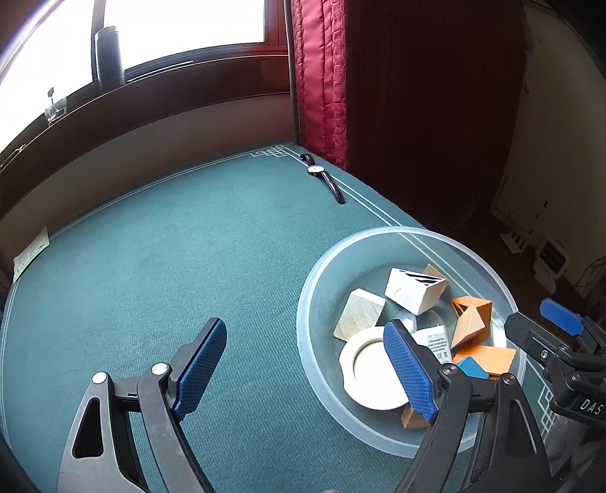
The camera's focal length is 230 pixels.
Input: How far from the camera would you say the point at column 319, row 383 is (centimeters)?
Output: approximately 13.3 cm
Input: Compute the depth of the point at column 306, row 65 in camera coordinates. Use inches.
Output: approximately 14.1 in
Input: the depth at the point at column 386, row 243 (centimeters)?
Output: approximately 24.2 cm
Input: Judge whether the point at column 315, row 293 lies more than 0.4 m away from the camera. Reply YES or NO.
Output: NO
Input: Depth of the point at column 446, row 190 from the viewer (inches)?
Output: approximately 27.0 in
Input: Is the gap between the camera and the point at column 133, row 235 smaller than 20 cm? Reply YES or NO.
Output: NO
